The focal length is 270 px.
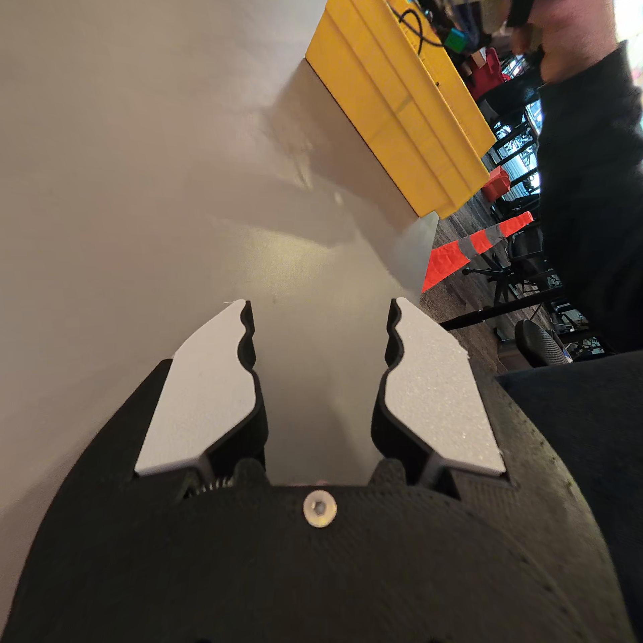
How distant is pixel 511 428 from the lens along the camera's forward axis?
0.067 meters

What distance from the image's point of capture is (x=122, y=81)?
183 millimetres

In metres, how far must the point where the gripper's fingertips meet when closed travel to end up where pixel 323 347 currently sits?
0.082

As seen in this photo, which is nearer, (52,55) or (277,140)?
(52,55)

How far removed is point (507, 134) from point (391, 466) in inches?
260.59

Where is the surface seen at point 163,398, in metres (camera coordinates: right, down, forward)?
(-0.044, 0.021, 0.075)

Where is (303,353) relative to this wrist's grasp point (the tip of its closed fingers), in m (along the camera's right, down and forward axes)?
(-0.014, 0.035, 0.062)

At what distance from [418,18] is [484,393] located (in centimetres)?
57.1

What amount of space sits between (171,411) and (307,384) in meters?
0.132

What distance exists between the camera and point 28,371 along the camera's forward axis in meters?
0.115

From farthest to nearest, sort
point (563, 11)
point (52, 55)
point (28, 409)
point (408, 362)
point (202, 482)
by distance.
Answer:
point (563, 11)
point (52, 55)
point (28, 409)
point (408, 362)
point (202, 482)

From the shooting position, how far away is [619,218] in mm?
357

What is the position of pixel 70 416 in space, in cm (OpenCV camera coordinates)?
(-11.0, 4.2, 11.8)

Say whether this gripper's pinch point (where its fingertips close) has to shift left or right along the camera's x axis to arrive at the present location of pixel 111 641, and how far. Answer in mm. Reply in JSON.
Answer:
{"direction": "left", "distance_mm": 28}

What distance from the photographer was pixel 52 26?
16.6 centimetres

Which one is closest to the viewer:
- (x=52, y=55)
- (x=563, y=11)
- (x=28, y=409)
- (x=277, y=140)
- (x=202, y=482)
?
(x=202, y=482)

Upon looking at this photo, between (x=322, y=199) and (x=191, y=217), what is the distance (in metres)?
0.143

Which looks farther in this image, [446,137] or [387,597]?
[446,137]

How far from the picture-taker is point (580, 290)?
40.5 centimetres

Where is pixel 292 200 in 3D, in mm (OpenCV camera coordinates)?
(-27, -113, 251)

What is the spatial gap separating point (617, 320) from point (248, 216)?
18.55 inches

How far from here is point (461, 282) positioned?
2.308 meters

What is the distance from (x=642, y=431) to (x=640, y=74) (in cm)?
756.2

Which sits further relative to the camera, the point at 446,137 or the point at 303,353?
the point at 446,137

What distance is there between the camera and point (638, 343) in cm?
33.8

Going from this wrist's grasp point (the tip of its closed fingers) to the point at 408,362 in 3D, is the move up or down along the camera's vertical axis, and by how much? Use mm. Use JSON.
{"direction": "down", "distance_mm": 24}

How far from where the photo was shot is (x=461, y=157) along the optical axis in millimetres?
336
